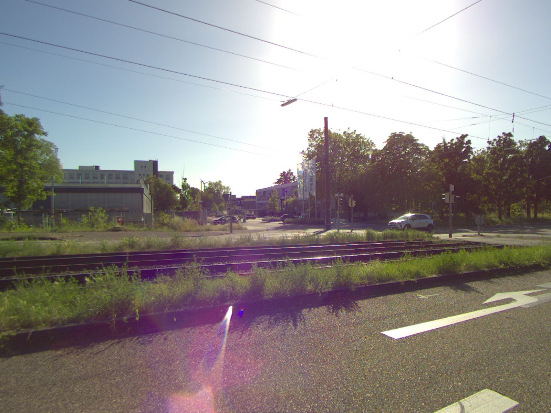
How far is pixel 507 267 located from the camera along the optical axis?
28.3 feet

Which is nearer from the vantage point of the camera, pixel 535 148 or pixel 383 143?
pixel 383 143

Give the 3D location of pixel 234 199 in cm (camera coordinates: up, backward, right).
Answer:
(76, -3564, -433)

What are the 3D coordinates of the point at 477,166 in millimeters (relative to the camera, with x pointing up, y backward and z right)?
(6074, -53301, 31798)

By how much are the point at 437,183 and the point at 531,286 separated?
140ft

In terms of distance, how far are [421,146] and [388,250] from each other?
42.2 m

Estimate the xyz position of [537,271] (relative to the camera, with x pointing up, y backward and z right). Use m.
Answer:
(-1.56, -8.52, 6.62)

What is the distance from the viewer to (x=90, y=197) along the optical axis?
4236 cm

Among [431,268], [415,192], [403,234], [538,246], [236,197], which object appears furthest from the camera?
[415,192]

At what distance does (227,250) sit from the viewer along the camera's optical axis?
1219 cm

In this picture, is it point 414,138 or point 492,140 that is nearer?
point 414,138

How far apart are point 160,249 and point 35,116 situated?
66.0ft

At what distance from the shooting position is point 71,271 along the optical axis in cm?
773

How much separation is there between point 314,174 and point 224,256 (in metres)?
54.0

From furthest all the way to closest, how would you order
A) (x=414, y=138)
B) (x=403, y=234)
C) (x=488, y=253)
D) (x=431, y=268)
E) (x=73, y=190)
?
(x=414, y=138) → (x=73, y=190) → (x=403, y=234) → (x=488, y=253) → (x=431, y=268)

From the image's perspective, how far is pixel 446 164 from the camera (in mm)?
44110

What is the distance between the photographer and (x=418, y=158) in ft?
165

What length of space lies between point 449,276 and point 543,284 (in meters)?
1.76

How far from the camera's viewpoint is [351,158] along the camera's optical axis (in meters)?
60.7

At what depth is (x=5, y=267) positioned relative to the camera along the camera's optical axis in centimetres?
783

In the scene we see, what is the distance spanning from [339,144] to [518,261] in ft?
183

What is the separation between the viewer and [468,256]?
8.33 metres

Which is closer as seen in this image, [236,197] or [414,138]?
[236,197]
